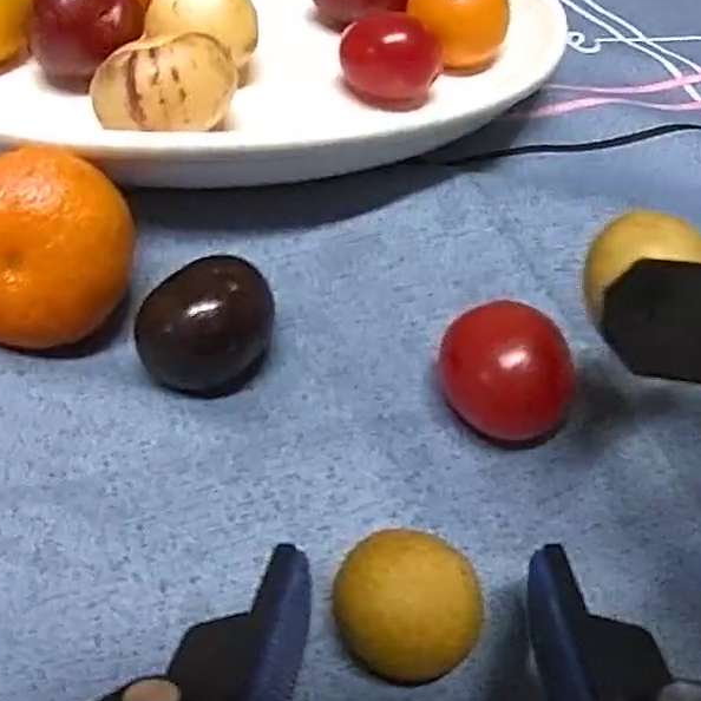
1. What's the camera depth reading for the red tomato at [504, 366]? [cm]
14.6 cm
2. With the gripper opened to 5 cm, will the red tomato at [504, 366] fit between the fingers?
yes
